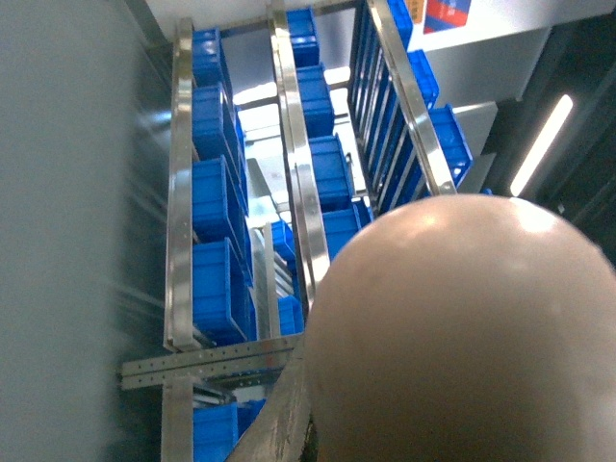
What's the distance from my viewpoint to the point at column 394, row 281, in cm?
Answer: 6.6 centimeters.
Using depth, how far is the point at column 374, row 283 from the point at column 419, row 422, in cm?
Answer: Just about 2.3 centimeters.
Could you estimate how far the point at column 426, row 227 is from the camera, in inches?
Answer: That's 2.8 inches.
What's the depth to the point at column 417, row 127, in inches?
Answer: It's roughly 68.2 inches from the lens.
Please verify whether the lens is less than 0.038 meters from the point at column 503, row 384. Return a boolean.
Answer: False
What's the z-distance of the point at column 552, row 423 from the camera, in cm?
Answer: Roughly 5.6 centimeters from the viewpoint.
